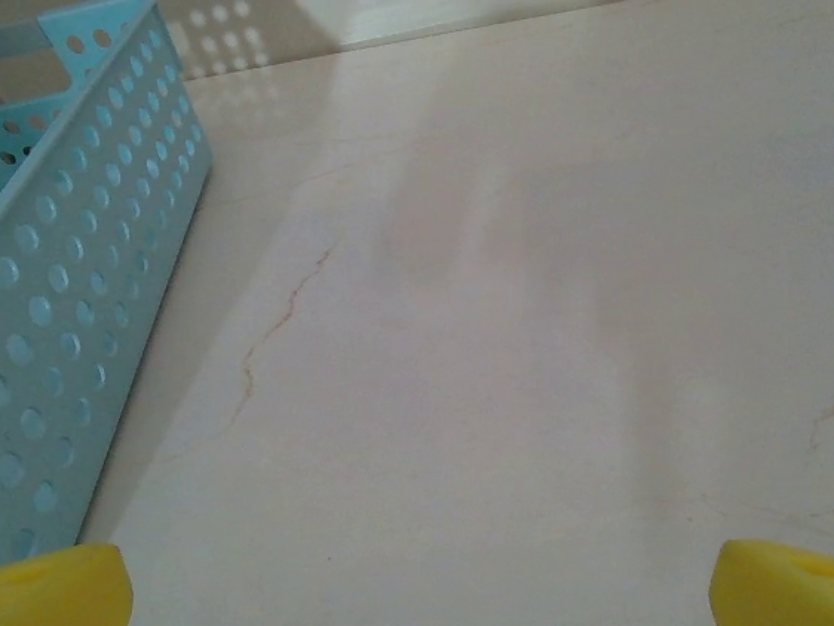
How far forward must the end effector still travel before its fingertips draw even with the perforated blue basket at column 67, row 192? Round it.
Roughly 12 centimeters.
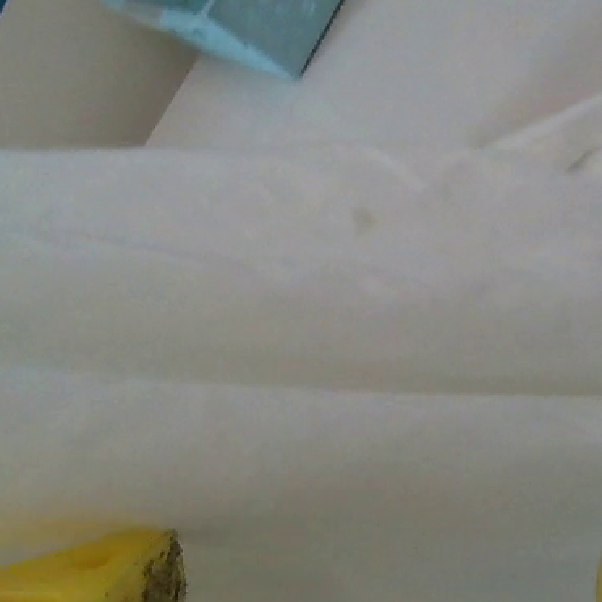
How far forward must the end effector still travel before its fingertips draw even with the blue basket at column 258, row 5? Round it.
Roughly 38 centimeters.
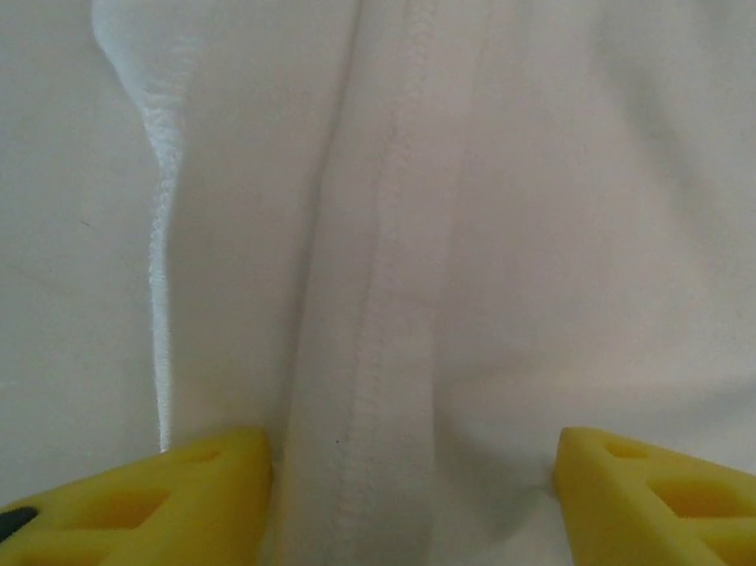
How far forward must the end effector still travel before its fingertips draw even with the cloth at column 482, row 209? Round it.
Roughly 3 centimeters.
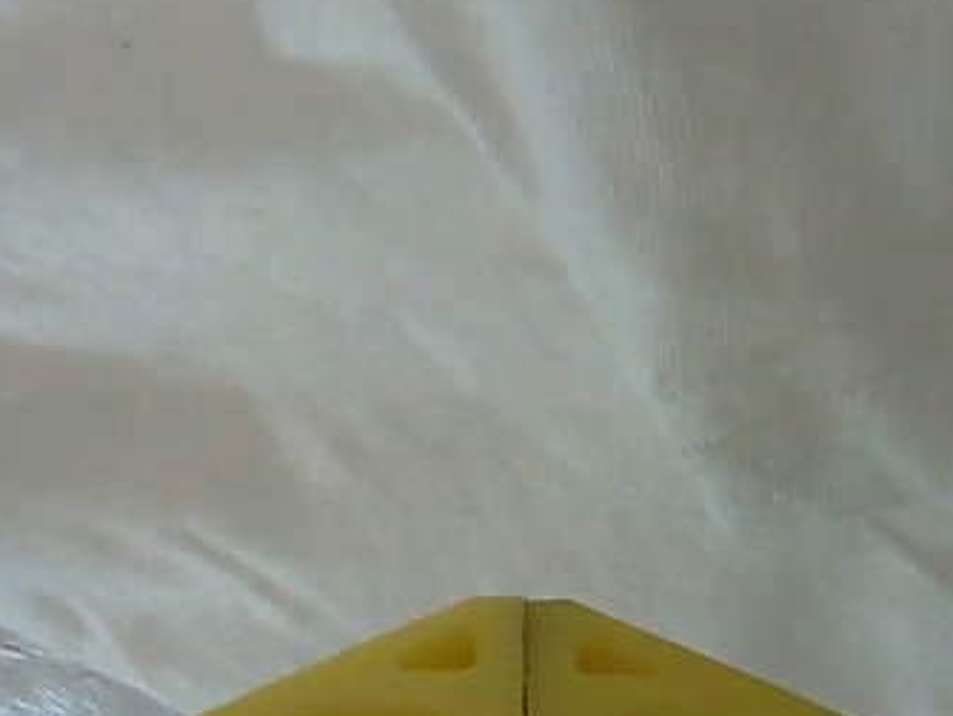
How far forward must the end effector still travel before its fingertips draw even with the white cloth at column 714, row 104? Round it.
Roughly 3 centimeters.
